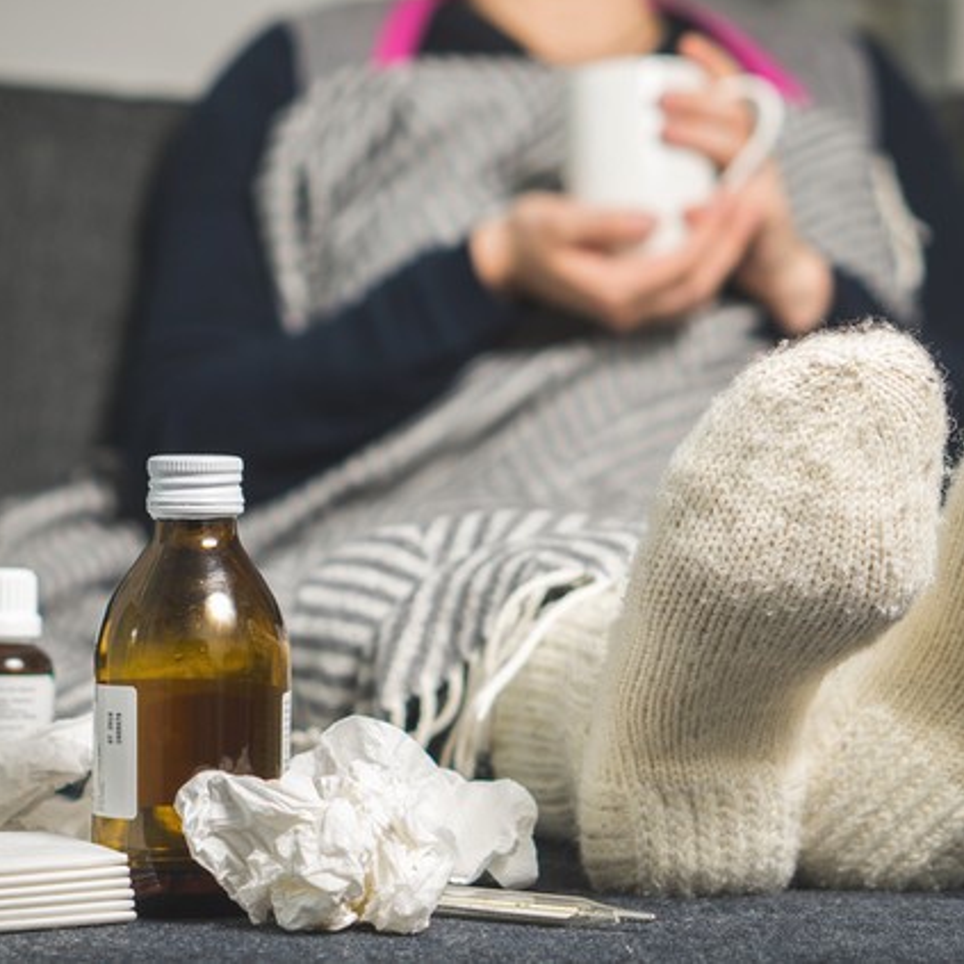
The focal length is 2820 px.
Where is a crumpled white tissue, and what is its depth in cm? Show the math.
Location: (358, 832)
Edge pixels: (185, 832), (532, 828)
Size in pixels = √((532 - 185)² + (832 - 828)²) = 347 px
True size ≈ 11.1 cm
Depth = focal length × true size / size in pixels = 2820 × 11.1 / 347 = 90.2 cm
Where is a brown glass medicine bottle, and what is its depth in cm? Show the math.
Location: (183, 680)
Edge pixels: (156, 912), (210, 456)
Size in pixels = √((210 - 156)² + (912 - 456)²) = 459 px
True size ≈ 14.9 cm
Depth = focal length × true size / size in pixels = 2820 × 14.9 / 459 = 91.5 cm
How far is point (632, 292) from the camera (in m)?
1.42
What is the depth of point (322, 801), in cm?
91.0
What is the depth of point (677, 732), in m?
0.97
